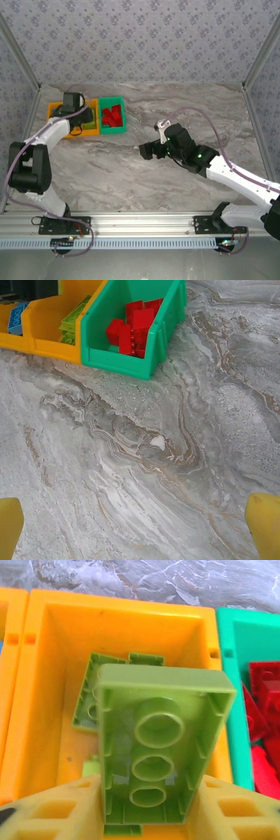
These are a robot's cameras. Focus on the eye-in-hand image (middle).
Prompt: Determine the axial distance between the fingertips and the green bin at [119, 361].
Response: about 10 inches

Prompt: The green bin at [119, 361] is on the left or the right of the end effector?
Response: left

